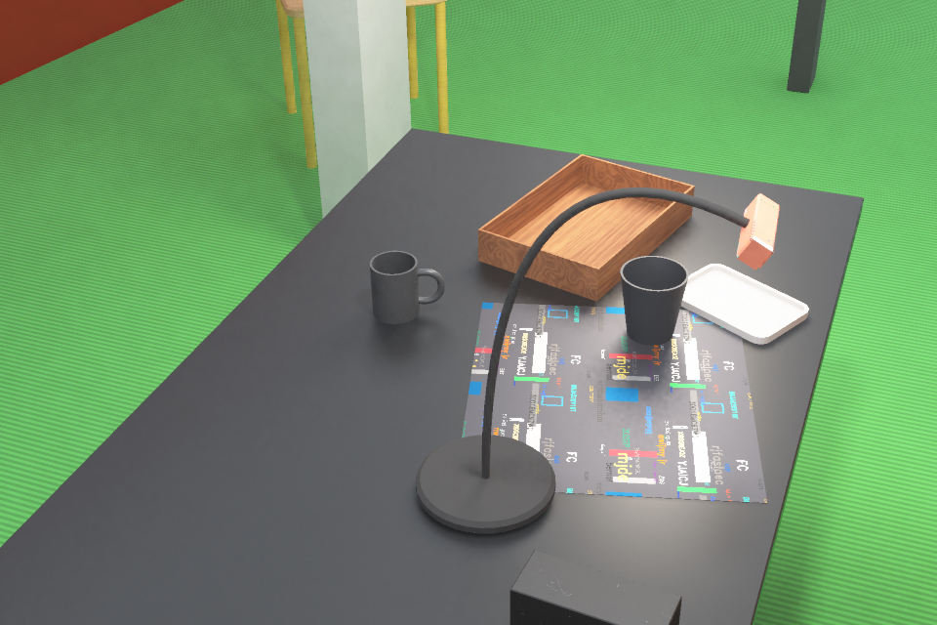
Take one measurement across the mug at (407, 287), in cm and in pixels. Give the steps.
Real span ≈ 9.5 cm
Opposite edges: (405, 252), (410, 320)
Span in the image = √((410 − 405)² + (320 − 252)²) = 68 px
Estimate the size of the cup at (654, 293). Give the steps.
Real span ≈ 12.0 cm
Opposite edges: (654, 256), (654, 345)
Span in the image = 345 − 256 = 89 px
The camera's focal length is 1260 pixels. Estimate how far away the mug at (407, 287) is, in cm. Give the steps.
Distance from the camera = focal length × real span / span in the image = 1260 × 9.5 / 68 = 176.0 cm
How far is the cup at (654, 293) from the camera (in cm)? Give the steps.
Distance from the camera = focal length × real span / span in the image = 1260 × 12.0 / 89 = 169.9 cm
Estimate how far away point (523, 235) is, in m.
1.920
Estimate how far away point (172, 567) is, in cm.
134.5
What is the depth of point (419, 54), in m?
4.179
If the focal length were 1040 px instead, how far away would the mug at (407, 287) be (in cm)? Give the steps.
Distance from the camera = focal length × real span / span in the image = 1040 × 9.5 / 68 = 145.3 cm
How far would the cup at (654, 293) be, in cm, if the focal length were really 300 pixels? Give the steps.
Distance from the camera = focal length × real span / span in the image = 300 × 12.0 / 89 = 40.4 cm
